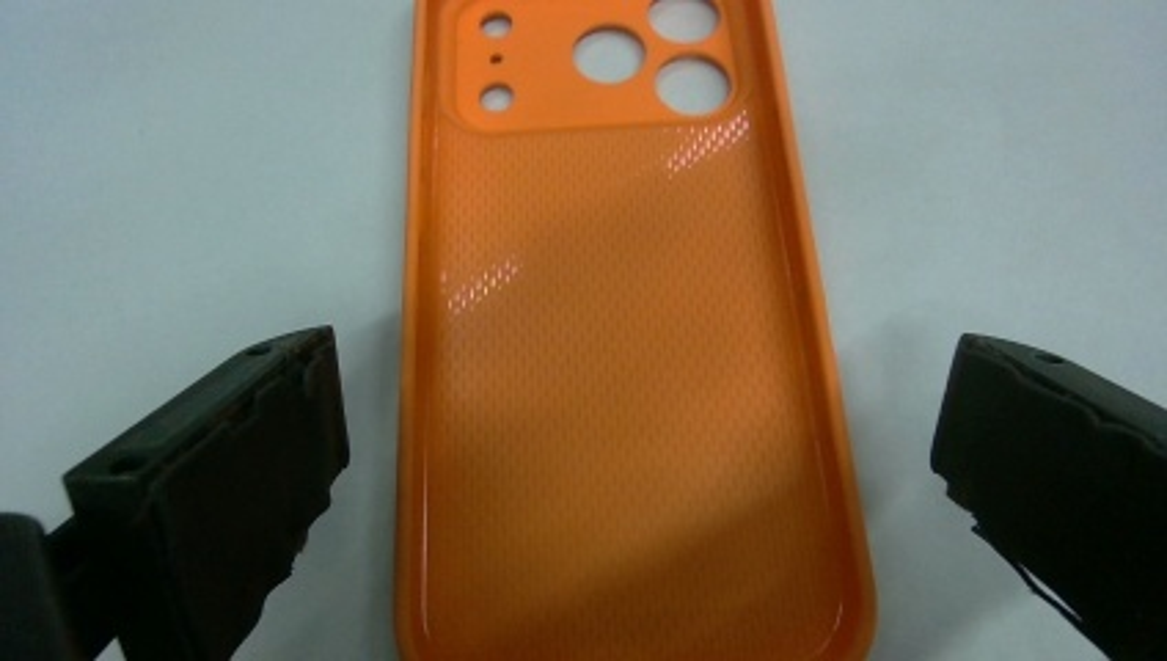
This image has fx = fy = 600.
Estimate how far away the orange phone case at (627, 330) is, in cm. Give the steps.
Actual size ≈ 7.8 cm
Edges: (405, 330), (827, 330)
Apparent size = 827 − 405 = 422 px
Depth = focal length × actual size ÷ apparent size = 600 × 7.8 ÷ 422 = 11.1 cm
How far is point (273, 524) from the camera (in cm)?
7.2
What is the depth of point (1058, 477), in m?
0.06
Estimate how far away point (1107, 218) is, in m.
0.12
